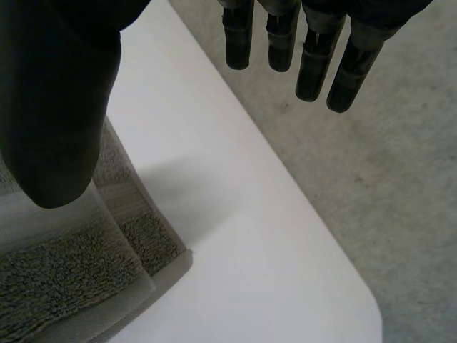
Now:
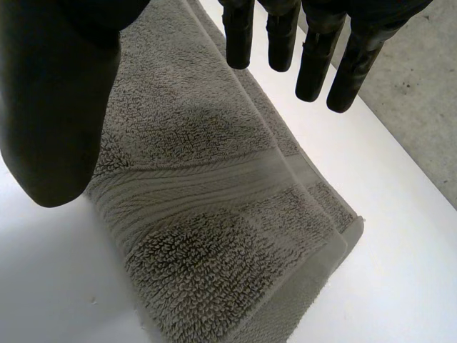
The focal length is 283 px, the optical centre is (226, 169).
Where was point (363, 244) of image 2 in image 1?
[194, 277]
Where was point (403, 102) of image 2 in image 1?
[283, 120]
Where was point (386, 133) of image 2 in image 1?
[267, 150]
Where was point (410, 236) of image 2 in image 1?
[261, 257]
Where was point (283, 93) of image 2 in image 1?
[139, 109]
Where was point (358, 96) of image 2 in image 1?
[245, 111]
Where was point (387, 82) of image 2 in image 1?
[269, 100]
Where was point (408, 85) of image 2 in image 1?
[286, 104]
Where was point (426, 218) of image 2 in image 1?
[287, 235]
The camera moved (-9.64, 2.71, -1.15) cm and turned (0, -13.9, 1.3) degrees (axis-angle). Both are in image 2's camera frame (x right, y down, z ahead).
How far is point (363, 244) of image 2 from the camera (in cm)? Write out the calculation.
In image 1: (194, 277)
Lens distortion: small
Without the rotation = (194, 277) rotated by (0, 13.9, -1.3) degrees = (265, 277)
Parallax in x = 265 − 363 = -98 px
Pixels from centre = 265 − 226 = 39 px
Depth = (focal length × move right − pixels from centre × move ahead) ÷ parallax = (283 × (-9.64) − 39 × (-1.15)) ÷ (-98) = (-2728.12 − (-44.85)) ÷ (-98) = -2683.27 ÷ (-98) = 27.4 cm
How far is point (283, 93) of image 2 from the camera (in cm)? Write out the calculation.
In image 1: (139, 109)
Lens distortion: small
Without the rotation = (139, 109) rotated by (0, 13.9, -1.3) degrees = (209, 113)
Parallax in x = 209 − 283 = -74 px
Pixels from centre = 209 − 226 = -17 px
Depth = (focal length × move right − pixels from centre × move ahead) ÷ parallax = (283 × (-9.64) − (-17) × (-1.15)) ÷ (-74) = (-2728.12 − 19.55) ÷ (-74) = -2747.67 ÷ (-74) = 37.1 cm
